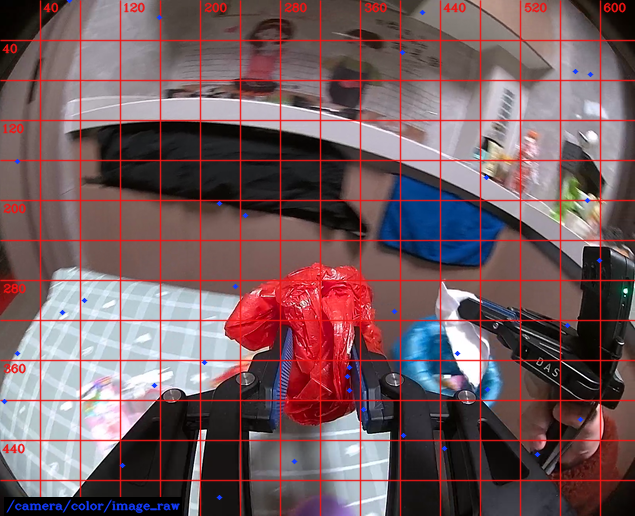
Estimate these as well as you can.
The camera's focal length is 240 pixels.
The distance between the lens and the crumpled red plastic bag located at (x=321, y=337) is 10cm.
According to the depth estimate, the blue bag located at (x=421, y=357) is 38cm from the camera.
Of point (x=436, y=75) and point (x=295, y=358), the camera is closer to point (x=295, y=358).
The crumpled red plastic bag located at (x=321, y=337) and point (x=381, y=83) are 107cm apart.
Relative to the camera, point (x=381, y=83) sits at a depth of 77cm.
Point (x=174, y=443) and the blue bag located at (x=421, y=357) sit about 42cm from each other.
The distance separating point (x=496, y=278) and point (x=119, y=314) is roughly 86cm.
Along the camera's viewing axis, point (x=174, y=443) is 4cm out.
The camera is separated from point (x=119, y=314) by 29cm.
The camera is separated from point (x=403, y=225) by 51cm.
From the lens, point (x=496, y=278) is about 55cm away.
